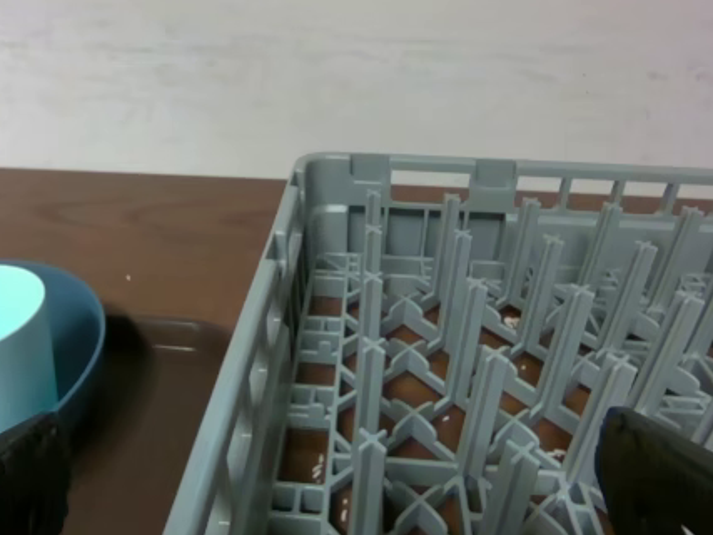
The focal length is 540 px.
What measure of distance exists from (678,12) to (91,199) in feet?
1.967

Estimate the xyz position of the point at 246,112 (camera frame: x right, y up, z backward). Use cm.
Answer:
(-11.9, 16.6, -57.2)

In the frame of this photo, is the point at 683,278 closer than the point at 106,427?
No

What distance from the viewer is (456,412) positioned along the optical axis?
0.314m

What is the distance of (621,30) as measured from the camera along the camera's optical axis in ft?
1.707

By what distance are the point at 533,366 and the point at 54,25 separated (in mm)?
554

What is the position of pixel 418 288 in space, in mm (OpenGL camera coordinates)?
(46, -16, -412)

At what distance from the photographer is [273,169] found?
23.82 inches

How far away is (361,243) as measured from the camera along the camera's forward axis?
0.431 metres

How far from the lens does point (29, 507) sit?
8.7 cm

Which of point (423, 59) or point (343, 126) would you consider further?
point (343, 126)

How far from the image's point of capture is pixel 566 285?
0.423 m

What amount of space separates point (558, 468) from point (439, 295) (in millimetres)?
157

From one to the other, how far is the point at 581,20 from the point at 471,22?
102mm

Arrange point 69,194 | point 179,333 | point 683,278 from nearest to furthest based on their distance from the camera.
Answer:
point 179,333, point 683,278, point 69,194

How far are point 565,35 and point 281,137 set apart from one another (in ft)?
0.978

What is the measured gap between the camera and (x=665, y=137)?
0.573 m

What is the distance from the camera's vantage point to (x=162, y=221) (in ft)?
1.688

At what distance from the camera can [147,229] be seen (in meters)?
0.500

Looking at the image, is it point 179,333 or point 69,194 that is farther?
point 69,194

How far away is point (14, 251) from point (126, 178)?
0.173m

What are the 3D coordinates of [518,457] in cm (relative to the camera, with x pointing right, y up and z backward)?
(5.6, -6.5, -19.2)

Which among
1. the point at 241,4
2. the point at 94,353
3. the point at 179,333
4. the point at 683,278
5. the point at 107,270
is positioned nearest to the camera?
the point at 94,353
